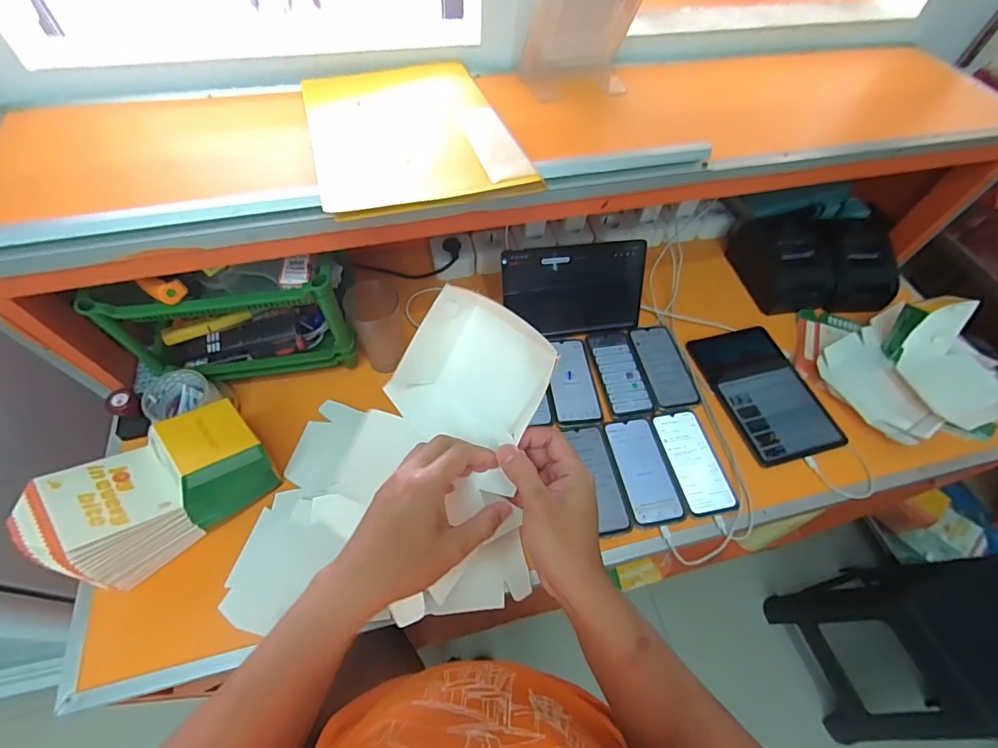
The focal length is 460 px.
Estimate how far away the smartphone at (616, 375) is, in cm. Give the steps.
Edges: (606, 334), (635, 415)
True size across the line of sight ≈ 15.0 cm
Size in pixels = √((635 - 606)² + (415 - 334)²) = 86 px
Depth = focal length · true size / size in pixels = 460 · 15.0 / 86 = 80.2 cm
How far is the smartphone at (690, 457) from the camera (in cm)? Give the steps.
Edges: (673, 413), (717, 513)
True size across the line of sight ≈ 17.0 cm
Size in pixels = √((717 - 673)² + (513 - 413)²) = 109 px
Depth = focal length · true size / size in pixels = 460 · 17.0 / 109 = 71.7 cm
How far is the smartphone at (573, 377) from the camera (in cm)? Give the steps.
Edges: (563, 341), (582, 423)
True size across the line of sight ≈ 14.4 cm
Size in pixels = √((582 - 563)² + (423 - 341)²) = 84 px
Depth = focal length · true size / size in pixels = 460 · 14.4 / 84 = 78.9 cm
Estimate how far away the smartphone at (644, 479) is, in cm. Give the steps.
Edges: (627, 421), (662, 523)
True size across the line of sight ≈ 16.5 cm
Size in pixels = √((662 - 627)² + (523 - 421)²) = 108 px
Depth = focal length · true size / size in pixels = 460 · 16.5 / 108 = 70.3 cm
